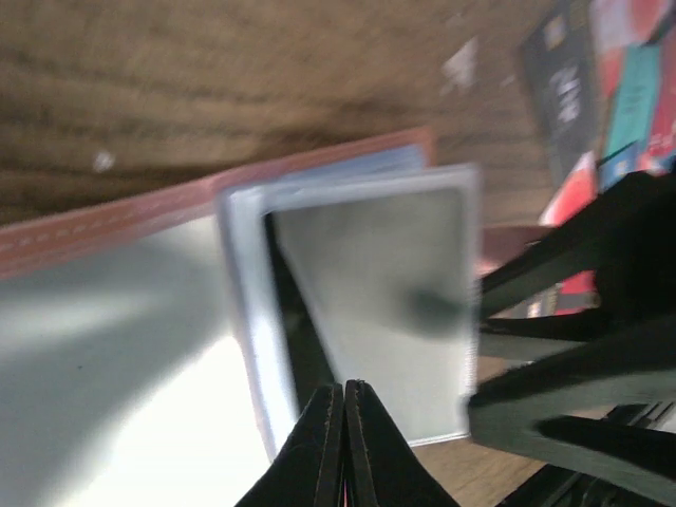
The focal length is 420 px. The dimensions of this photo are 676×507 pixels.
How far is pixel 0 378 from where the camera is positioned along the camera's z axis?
8.5 centimetres

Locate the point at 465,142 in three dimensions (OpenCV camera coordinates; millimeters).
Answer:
(48, -45, 160)

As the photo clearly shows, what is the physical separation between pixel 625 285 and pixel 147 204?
13.8 cm

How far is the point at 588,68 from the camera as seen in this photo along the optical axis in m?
0.20

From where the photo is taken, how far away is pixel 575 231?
0.12 m

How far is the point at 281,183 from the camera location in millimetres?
105

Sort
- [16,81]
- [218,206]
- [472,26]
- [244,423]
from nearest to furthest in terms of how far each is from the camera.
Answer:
[16,81], [218,206], [244,423], [472,26]

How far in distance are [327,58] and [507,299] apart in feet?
0.29

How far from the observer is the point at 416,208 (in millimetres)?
110

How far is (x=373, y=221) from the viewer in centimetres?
11.0

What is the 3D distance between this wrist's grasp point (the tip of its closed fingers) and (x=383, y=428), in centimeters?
2.7

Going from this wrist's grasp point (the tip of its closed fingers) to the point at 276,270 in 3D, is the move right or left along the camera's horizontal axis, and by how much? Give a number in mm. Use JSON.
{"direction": "left", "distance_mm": 18}

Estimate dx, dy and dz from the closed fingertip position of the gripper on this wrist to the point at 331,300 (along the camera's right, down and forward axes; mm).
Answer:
(-4, -22, 22)

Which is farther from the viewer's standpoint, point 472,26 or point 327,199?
point 472,26

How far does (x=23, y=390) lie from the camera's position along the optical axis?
88 millimetres

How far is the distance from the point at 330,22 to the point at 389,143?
40 mm

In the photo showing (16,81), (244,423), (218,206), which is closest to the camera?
(16,81)

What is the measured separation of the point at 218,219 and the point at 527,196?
0.16 m

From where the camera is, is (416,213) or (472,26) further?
(472,26)

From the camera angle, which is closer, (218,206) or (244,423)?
(218,206)

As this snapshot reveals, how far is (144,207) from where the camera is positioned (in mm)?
93

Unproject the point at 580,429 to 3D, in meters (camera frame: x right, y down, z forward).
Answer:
(0.058, 0.042, 0.100)

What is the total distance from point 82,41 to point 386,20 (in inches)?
3.24

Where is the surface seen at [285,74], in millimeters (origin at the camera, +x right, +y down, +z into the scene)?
(-15, -48, 108)

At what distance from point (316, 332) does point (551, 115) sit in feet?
0.52

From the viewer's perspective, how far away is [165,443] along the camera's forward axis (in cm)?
10.8

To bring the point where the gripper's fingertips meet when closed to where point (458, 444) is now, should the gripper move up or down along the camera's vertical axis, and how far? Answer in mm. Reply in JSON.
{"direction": "down", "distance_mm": 65}
